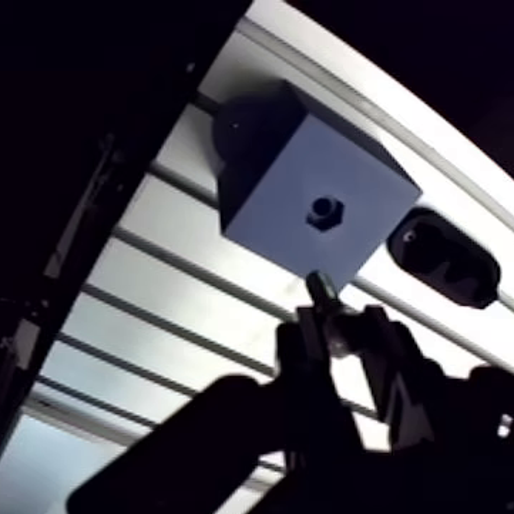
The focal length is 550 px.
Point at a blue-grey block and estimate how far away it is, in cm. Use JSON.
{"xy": [308, 168], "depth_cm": 25.4}
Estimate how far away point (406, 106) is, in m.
0.310
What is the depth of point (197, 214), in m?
0.340
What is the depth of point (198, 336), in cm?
39.9
